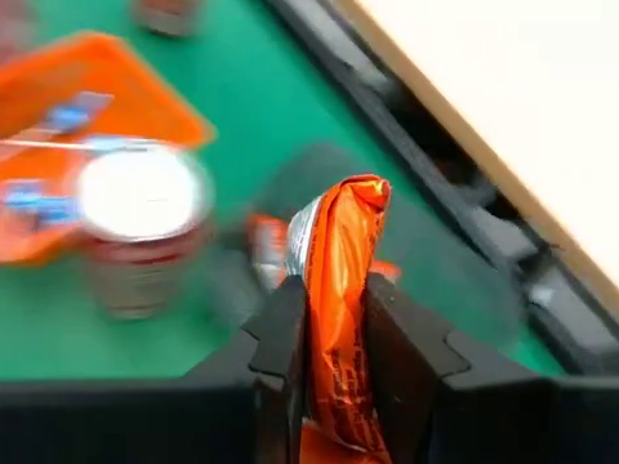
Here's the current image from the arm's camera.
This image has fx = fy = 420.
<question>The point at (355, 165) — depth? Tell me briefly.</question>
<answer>Maybe 30.6 centimeters.</answer>
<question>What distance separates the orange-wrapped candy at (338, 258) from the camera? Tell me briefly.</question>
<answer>Somewhere near 9.6 centimeters.</answer>
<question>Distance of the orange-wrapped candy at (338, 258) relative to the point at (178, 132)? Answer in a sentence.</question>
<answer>That's roughly 24.8 centimeters.</answer>
